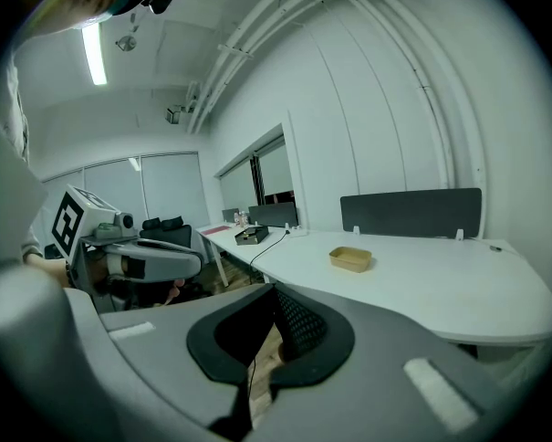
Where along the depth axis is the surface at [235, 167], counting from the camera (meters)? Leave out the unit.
2.20
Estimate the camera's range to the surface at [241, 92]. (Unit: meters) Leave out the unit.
1.48
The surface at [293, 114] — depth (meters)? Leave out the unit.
1.05
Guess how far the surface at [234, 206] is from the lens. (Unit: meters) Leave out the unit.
2.49
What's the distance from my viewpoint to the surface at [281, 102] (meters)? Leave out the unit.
1.09
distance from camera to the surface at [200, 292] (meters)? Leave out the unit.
1.54
